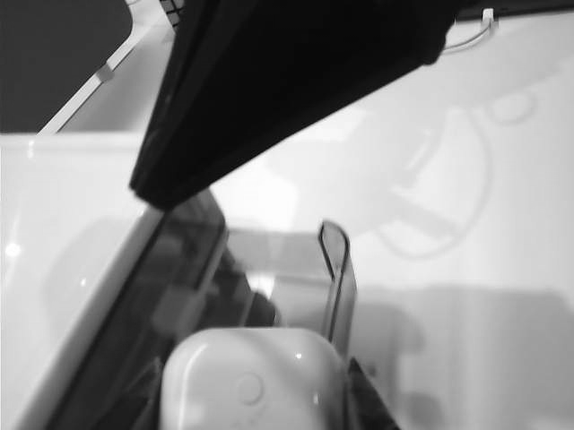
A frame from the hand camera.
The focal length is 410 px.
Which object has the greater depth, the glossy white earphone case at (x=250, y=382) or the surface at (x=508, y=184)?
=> The surface at (x=508, y=184).
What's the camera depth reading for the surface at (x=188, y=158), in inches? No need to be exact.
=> About 4 inches.
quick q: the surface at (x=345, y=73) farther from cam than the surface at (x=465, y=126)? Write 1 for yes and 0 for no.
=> 0
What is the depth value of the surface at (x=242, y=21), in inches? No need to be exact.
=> About 4 inches.
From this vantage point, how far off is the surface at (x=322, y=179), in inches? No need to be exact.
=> About 14 inches.
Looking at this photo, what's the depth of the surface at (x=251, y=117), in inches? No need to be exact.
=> About 4 inches.
